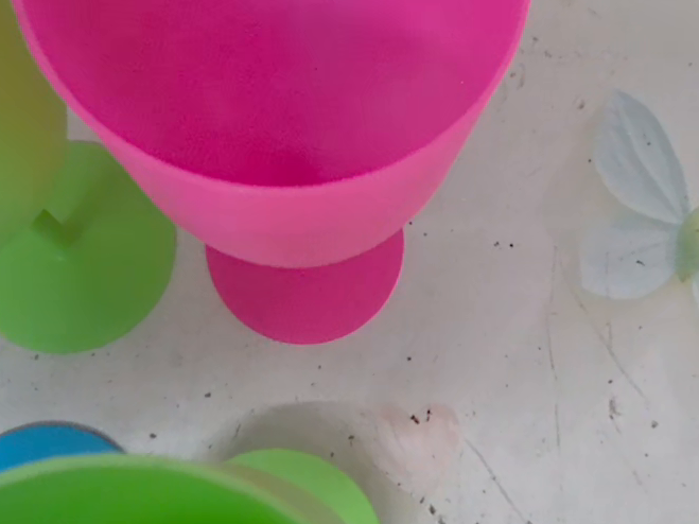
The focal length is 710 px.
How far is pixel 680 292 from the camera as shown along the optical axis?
0.28 m

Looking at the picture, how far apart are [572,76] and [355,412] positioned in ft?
0.52

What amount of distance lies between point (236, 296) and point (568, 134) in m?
0.15

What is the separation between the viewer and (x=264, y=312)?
0.890 feet

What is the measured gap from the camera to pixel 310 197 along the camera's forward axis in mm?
111

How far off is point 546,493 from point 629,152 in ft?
0.44

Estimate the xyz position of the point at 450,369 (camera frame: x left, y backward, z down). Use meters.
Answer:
(-0.040, -0.268, 0.039)

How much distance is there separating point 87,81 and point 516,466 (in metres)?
0.20

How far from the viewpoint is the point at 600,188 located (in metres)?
0.29

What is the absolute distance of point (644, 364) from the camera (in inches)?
10.62

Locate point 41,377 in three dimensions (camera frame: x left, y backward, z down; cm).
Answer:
(10.8, -26.6, 3.9)

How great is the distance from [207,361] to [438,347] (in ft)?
0.28

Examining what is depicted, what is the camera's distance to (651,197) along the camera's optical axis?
0.935 feet

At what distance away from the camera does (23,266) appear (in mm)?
274

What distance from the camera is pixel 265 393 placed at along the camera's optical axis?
0.27 metres

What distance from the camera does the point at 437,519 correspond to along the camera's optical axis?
10.09 inches

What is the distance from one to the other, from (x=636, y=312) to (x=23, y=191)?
0.22 meters

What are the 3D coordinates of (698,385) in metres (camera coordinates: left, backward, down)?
(-0.139, -0.268, 0.046)
